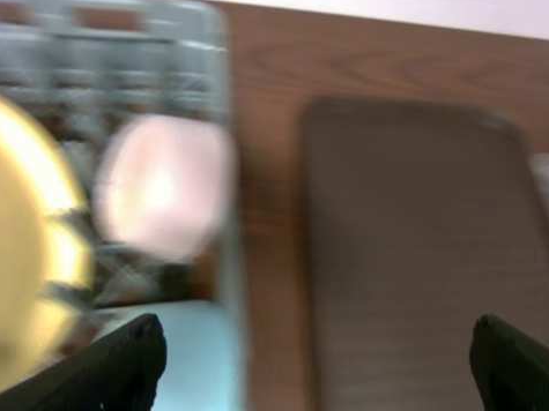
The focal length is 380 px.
[request] Measure how far the dish rack at (x=93, y=74) sits above or below the gripper's centerline in the wrist view.
[reply] Up by 0.9 inches
[request] I'd like the distance from the camera to the dish rack at (x=93, y=74).
[reply] 15.0 inches
[request] What's the horizontal offset of the dish rack at (x=93, y=74) from the tool tip in this view?
[reply] Left by 9.0 inches
